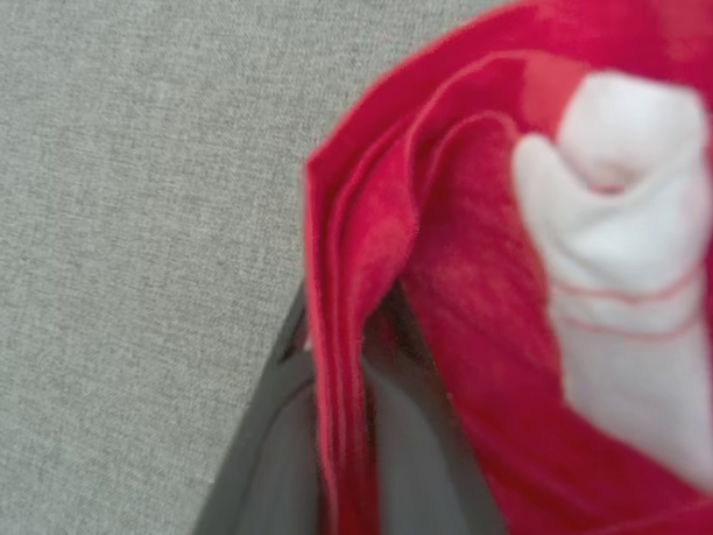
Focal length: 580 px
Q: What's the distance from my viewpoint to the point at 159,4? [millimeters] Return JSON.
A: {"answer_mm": 169}
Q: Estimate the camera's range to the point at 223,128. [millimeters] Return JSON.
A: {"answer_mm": 159}
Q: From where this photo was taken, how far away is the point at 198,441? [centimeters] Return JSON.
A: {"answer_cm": 15.6}
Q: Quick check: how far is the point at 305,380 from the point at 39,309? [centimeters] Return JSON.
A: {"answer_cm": 13.2}
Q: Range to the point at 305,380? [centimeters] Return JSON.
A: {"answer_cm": 7.8}
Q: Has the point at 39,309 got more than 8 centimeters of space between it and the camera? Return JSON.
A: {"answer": true}
